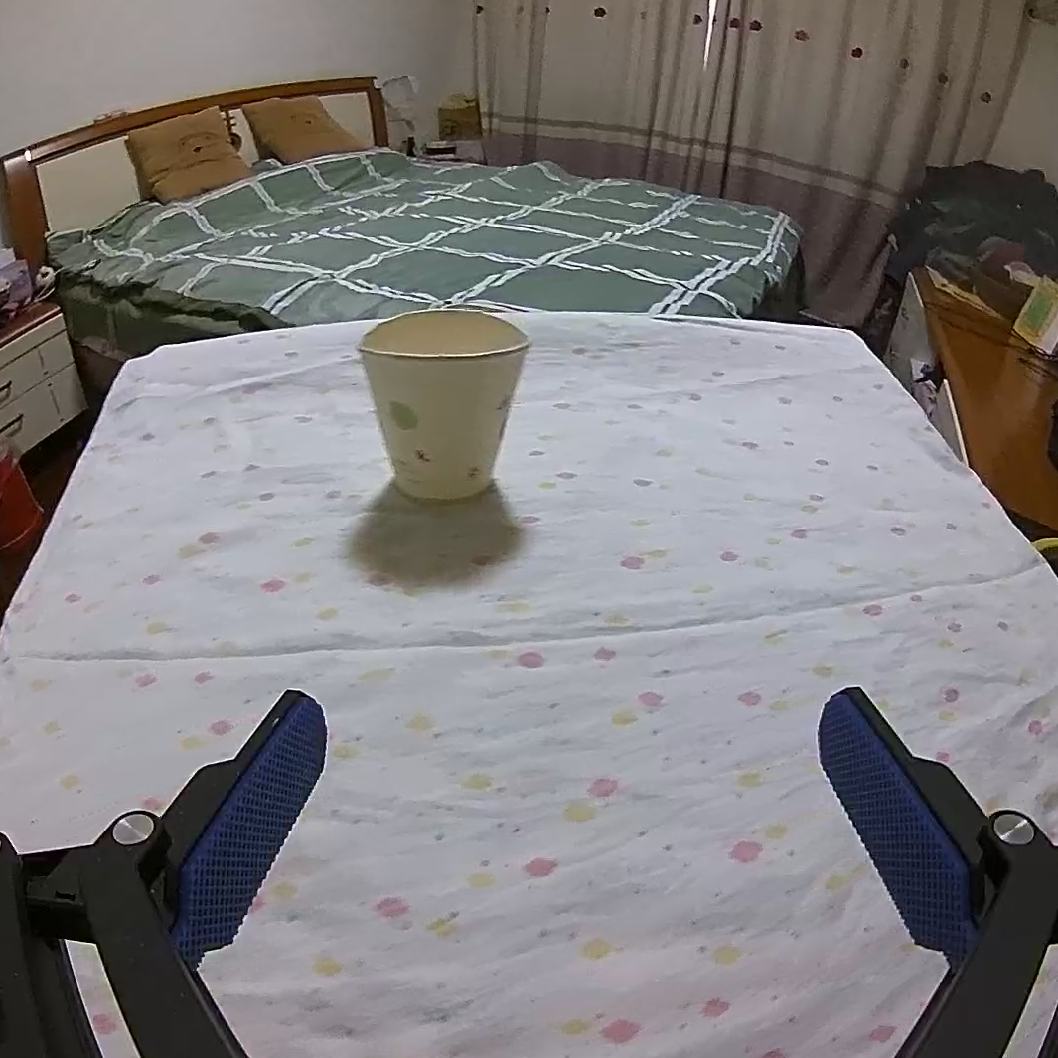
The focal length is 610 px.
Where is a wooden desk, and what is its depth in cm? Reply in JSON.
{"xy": [998, 395], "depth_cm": 100.0}
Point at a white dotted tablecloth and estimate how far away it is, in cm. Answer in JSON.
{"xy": [571, 674], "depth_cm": 24.3}
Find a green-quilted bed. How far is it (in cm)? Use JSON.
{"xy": [452, 246], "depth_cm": 132.0}
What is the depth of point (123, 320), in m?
1.206
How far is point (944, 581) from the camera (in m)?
0.299
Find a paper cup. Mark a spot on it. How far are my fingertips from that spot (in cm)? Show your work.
Where the fingertips would meet: pixel (562, 691), depth ~ 13.1 cm
Paper cup: pixel (444, 410), depth ~ 28.1 cm
Ahead = object depth - fingertip depth = 28.1 - 13.1 = 15.0 cm
Right of the fingertips ~ -5.6 cm
Down from the fingertips ~ -9.2 cm
Straight-line distance = sqrt(ahead**2 + right**2 + down**2) = sqrt(15.0**2 + (-5.6)**2 + (-9.2)**2) = 18.5 cm
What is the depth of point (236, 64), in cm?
172.0
